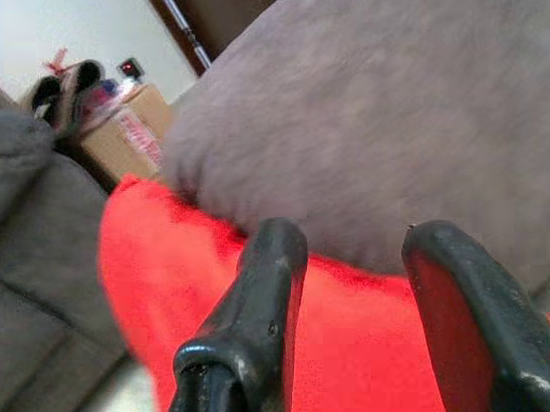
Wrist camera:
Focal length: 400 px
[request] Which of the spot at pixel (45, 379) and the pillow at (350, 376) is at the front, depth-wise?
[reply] pillow at (350, 376)
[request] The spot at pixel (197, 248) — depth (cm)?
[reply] 24.0
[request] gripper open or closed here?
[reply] The gripper is open, with a wide gap between its fingers.
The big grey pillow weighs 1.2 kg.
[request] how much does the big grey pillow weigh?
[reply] The big grey pillow weighs 1.2 kg.
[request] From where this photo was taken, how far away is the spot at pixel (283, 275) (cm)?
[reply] 7.4
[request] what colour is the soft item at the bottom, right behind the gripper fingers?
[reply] Bright red
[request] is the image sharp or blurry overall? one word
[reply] Blurry
